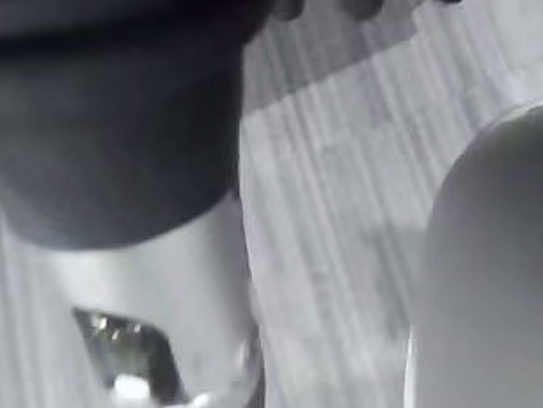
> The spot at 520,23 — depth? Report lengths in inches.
I'd estimate 24.8 in.
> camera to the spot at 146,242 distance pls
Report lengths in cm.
Depth: 6.1 cm.
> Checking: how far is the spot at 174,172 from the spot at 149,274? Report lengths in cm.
I'd say 1.2 cm.
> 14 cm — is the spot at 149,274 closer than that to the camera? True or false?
True
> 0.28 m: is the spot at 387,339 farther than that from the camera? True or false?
True
